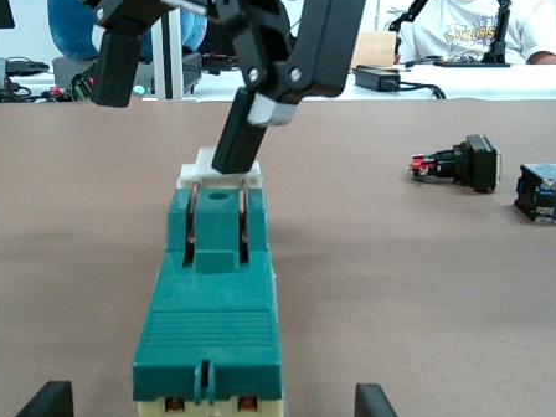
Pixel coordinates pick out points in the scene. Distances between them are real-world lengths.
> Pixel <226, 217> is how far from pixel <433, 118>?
19.9 in
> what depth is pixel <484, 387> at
That's 6.8 in.
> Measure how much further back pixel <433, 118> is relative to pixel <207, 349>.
19.5 in, approximately.
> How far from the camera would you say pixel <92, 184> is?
14.4 in.
